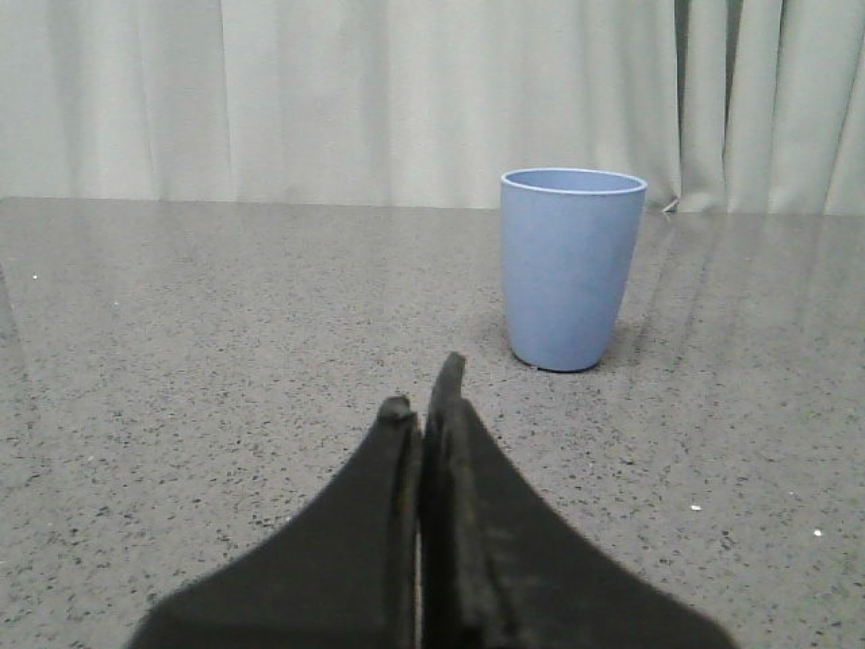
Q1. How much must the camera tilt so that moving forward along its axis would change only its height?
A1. 68 deg

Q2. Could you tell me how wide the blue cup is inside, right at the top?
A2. 7.6 centimetres

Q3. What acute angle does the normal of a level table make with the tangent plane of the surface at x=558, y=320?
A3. 10 deg

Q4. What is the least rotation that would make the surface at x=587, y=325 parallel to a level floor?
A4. 81 deg

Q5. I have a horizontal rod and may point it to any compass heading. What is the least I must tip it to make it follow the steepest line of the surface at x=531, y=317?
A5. 81 deg

